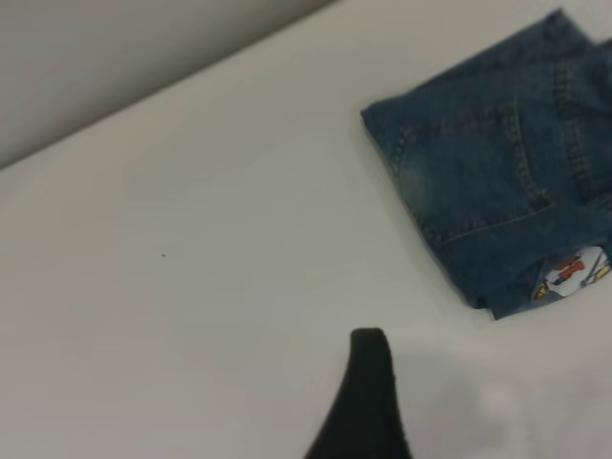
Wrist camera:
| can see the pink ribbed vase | N |
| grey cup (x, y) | not in frame |
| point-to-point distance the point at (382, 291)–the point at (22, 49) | 407 mm |
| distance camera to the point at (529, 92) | 565 mm |
